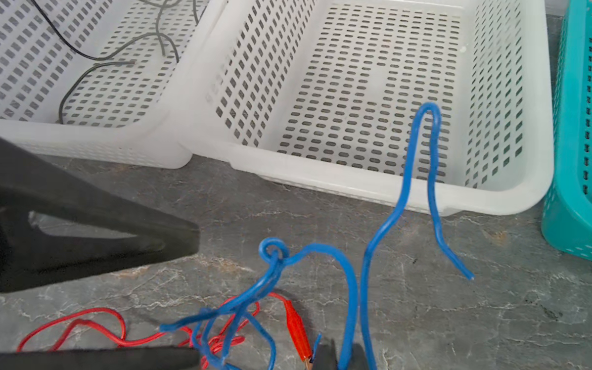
Input: How far does pixel (x=38, y=244) lie from the point of view of this shot? Give it in inches. No need to be exact. Return JSON.
Output: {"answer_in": 6}
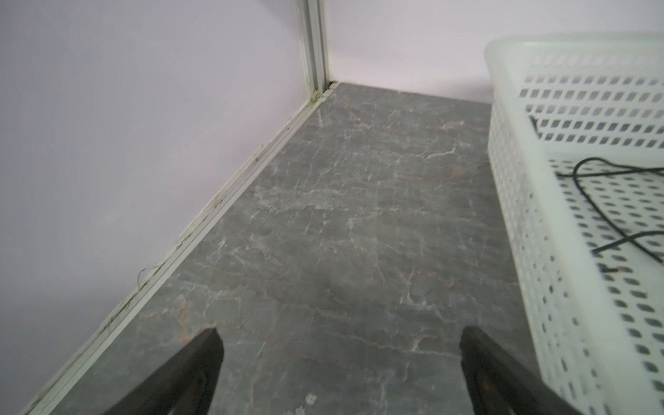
Input: How far does pixel (x=424, y=151) lie from the point of view of this shot? Give it in inches. No need to be exact. Return JSON.
Output: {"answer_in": 12}
